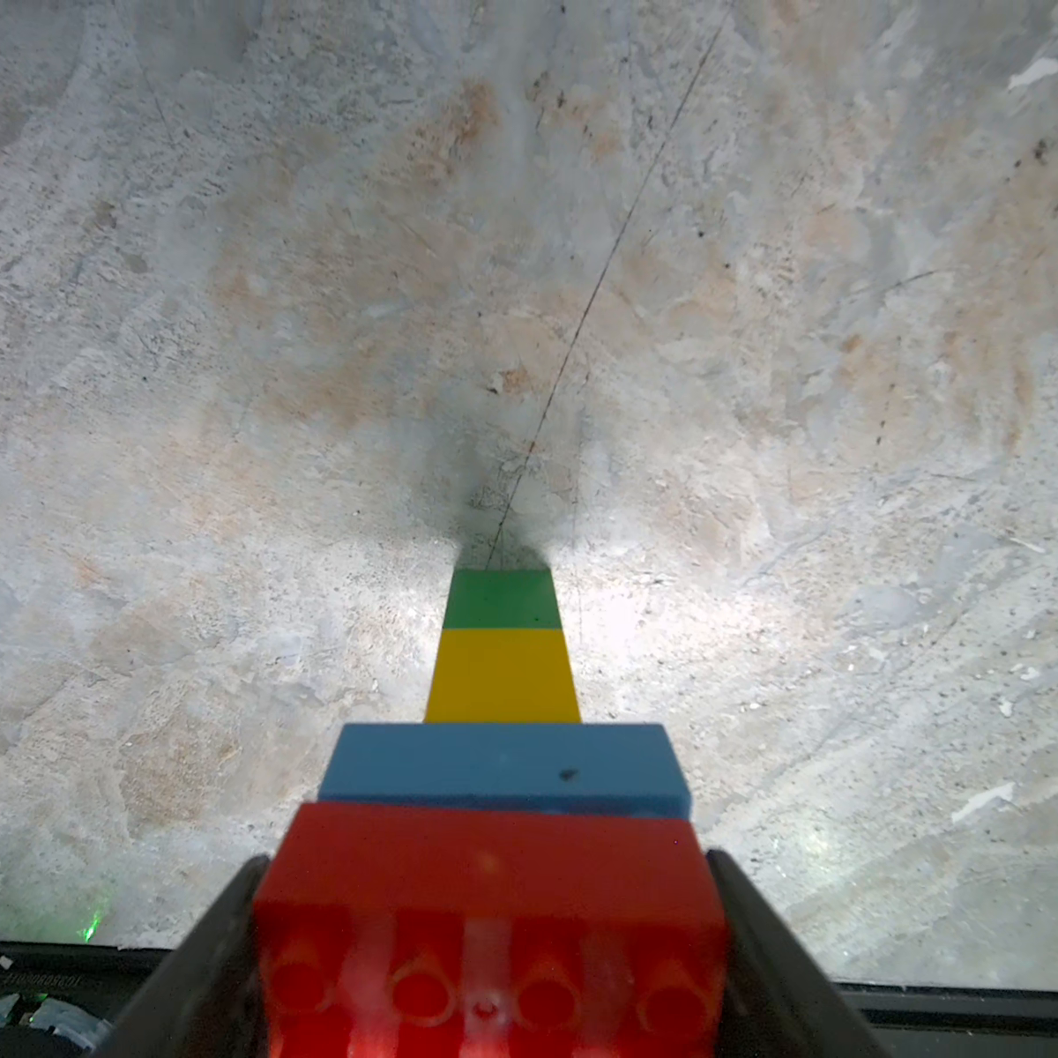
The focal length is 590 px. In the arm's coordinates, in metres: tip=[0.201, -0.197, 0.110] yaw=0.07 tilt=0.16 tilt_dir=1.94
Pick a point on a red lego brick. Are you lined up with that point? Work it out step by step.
Red lego brick: at (454, 931)
Going straight down, the gripper lands at: (488, 877)
Offset right in the image ≈ -0.004 m
Offset up in the image ≈ 0.008 m, after correcting for the viewing angle (in raw pixels, the point is below the landing spot)
Image right, in the arm's axes = (cos(yaw), sin(yaw)) = (cos(0.07), sin(0.07)) = (0.998, 0.070)
Image up, in the arm's axes = (-sin(yaw), cos(yaw)) = (-0.070, 0.998)
Move = offset right · image right + offset up · image up = -0.004 · (0.998, 0.070) + 0.008 · (-0.070, 0.998) = (-0.005, 0.008) m
Goal = tip + move = (0.201, -0.197) + (-0.005, 0.008) = (0.196, -0.189) m
Distance to move = √((-0.005)² + 0.008²) = 0.009 m
Lined up (within 0.02 m)? 0.009 < 0.02, so yes
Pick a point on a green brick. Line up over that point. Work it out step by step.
Green brick: at (495, 597)
Going straight down, the gripper lands at: (488, 877)
Offset right in the image ≈ -0.002 m
Offset up in the image ≈ 0.009 m
Image right, in the arm's axes = (cos(yaw), sin(yaw)) = (cos(0.07), sin(0.07)) = (0.998, 0.070)
Image up, in the arm's axes = (-sin(yaw), cos(yaw)) = (-0.070, 0.998)
Move = offset right · image right + offset up · image up = -0.002 · (0.998, 0.070) + 0.009 · (-0.070, 0.998) = (-0.003, 0.009) m
Goal = tip + move = (0.201, -0.197) + (-0.003, 0.009) = (0.198, -0.188) m
Distance to move = √((-0.003)² + 0.009²) = 0.009 m
Lined up before moving (within 0.02 m)? 0.009 < 0.02, so yes
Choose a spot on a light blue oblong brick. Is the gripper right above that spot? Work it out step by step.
Light blue oblong brick: at (577, 769)
Going straight down, the gripper lands at: (488, 877)
Offset right in the image ≈ 0.015 m
Offset up in the image ≈ 0.010 m
Image right, in the arm's axes = (cos(yaw), sin(yaw)) = (cos(0.07), sin(0.07)) = (0.998, 0.070)
Image up, in the arm's axes = (-sin(yaw), cos(yaw)) = (-0.070, 0.998)
Move = offset right · image right + offset up · image up = 0.015 · (0.998, 0.070) + 0.010 · (-0.070, 0.998) = (0.014, 0.011) m
Goal = tip + move = (0.201, -0.197) + (0.014, 0.011) = (0.215, -0.186) m
Distance to move = √(0.014² + 0.011²) = 0.018 m
Lined up (within 0.02 m)? 0.018 < 0.02, so yes
